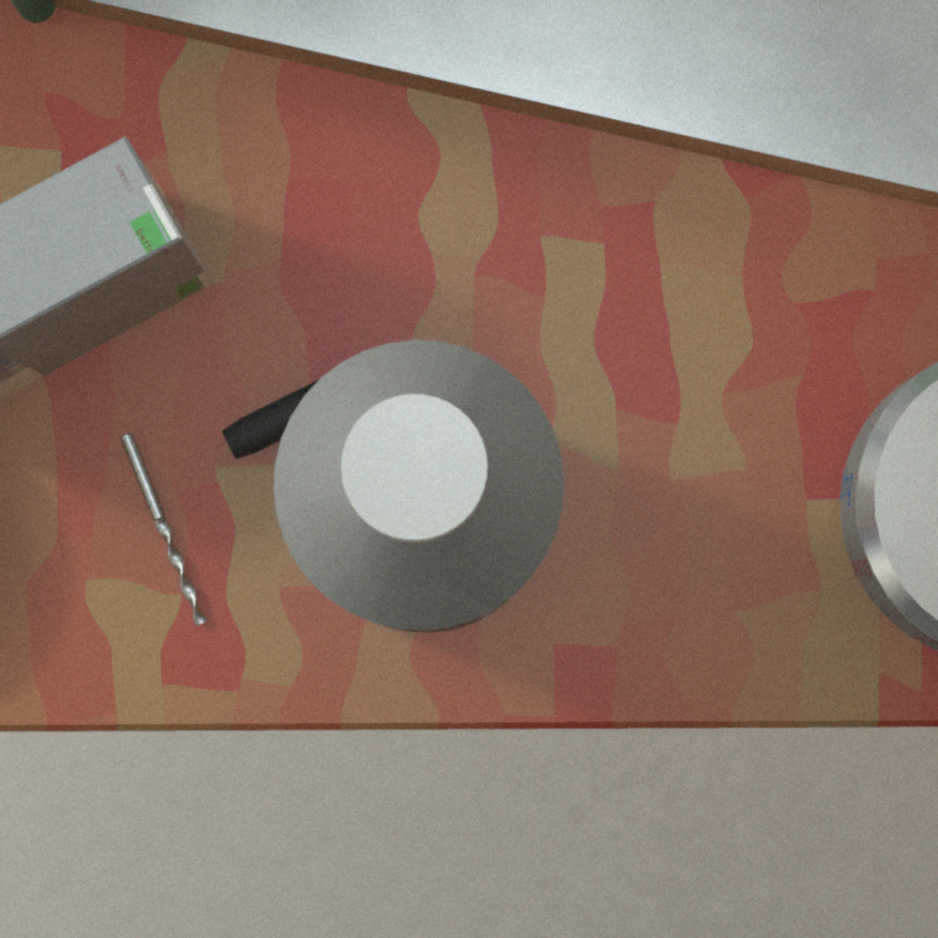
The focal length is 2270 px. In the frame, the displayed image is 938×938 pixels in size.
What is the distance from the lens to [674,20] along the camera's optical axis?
623mm

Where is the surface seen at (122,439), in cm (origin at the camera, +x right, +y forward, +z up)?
(-9.6, 62.8, 0.8)

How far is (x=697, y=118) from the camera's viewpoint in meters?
0.62

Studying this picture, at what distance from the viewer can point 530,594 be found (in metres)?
0.63

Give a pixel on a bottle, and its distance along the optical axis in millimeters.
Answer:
(418, 485), 464 millimeters

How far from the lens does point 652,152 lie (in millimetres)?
638

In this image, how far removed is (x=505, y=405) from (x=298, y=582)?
0.14 m

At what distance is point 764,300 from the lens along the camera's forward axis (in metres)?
0.64

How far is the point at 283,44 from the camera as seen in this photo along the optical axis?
623mm

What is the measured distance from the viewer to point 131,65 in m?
0.64

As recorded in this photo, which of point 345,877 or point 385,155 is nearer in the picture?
point 385,155

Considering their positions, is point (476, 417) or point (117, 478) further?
point (117, 478)

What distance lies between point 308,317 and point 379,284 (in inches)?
0.87

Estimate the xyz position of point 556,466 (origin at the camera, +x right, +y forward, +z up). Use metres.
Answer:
(0.020, 0.513, 0.001)

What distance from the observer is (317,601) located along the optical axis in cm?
62.8

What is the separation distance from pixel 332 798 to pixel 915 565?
800mm

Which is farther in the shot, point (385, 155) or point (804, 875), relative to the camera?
point (804, 875)

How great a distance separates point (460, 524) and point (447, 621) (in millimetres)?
47
